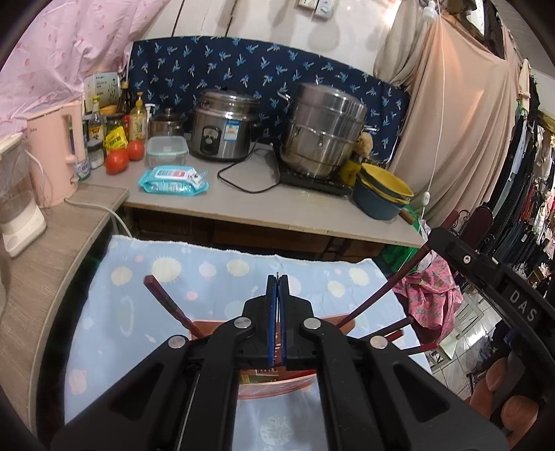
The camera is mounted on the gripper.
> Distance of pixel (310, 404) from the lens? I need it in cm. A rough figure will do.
24
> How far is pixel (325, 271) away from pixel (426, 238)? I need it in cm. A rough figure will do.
78
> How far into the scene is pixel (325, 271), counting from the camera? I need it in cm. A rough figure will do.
49
